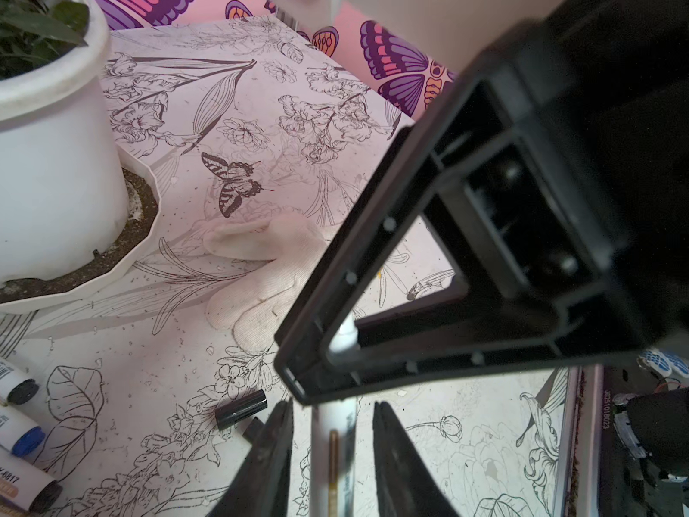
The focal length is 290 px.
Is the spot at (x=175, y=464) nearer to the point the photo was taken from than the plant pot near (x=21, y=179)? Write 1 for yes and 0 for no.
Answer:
0
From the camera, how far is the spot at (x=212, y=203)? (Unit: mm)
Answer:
291
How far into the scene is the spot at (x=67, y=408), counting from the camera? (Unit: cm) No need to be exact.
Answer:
18
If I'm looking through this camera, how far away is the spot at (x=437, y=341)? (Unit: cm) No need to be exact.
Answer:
7
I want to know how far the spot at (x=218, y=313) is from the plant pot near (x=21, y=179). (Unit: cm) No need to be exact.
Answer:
14
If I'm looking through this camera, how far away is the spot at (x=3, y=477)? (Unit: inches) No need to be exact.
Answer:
6
